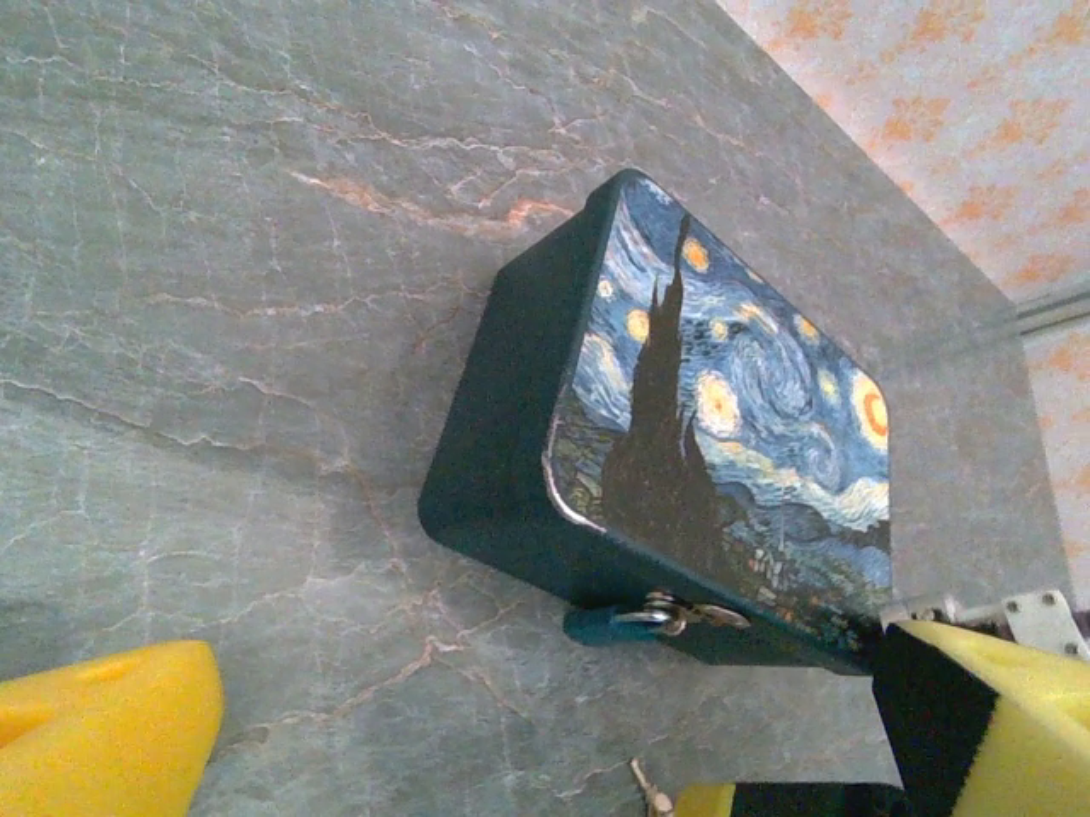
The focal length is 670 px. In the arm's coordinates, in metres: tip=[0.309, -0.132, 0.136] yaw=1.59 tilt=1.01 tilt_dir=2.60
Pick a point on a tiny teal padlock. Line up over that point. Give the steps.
Tiny teal padlock: at (613, 623)
Spot straight below the gripper: (258, 656)
Offset right in the image ≈ 0.113 m
Offset up in the image ≈ 0.011 m
Image right, in the arm's axes = (cos(yaw), sin(yaw)) = (cos(1.59), sin(1.59)) = (-0.019, 1.000)
Image up, in the arm's axes = (-sin(yaw), cos(yaw)) = (-1.000, -0.019)
Move = offset right * image right + offset up * image up = 0.113 * (-0.019, 1.000) + 0.011 * (-1.000, -0.019) = (-0.013, 0.113) m
New position = tip + move = (0.309, -0.132) + (-0.013, 0.113) = (0.296, -0.019) m
Length of the move = sqrt((-0.013)^2 + 0.113^2) = 0.114 m
Lined up already (within 0.02 m)? 0.114 >= 0.02, so no
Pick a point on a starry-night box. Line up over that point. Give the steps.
Starry-night box: at (716, 394)
Spot straight below the gripper: (258, 656)
Offset right in the image ≈ 0.115 m
Offset up in the image ≈ 0.082 m
Image right, in the arm's axes = (cos(yaw), sin(yaw)) = (cos(1.59), sin(1.59)) = (-0.019, 1.000)
Image up, in the arm's axes = (-sin(yaw), cos(yaw)) = (-1.000, -0.019)
Move = offset right * image right + offset up * image up = 0.115 * (-0.019, 1.000) + 0.082 * (-1.000, -0.019) = (-0.084, 0.113) m
New position = tip + move = (0.309, -0.132) + (-0.084, 0.113) = (0.225, -0.019) m
Length of the move = sqrt((-0.084)^2 + 0.113^2) = 0.141 m
Lined up already (within 0.02 m)? 0.141 >= 0.02, so no
